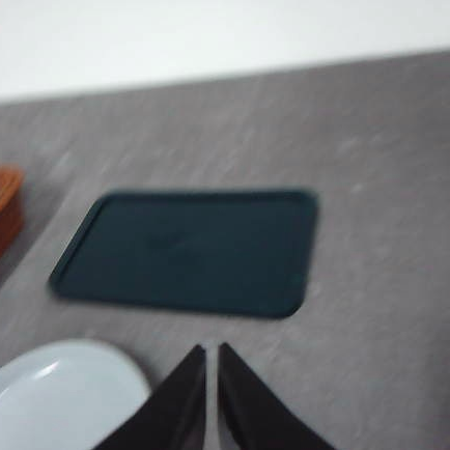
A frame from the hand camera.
With respect to the gripper tips, the lateral displacement of the pale round plate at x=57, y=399 is 12.9 centimetres to the left.
To point straight at the pale round plate, the robot's hand shifts in its camera picture down.
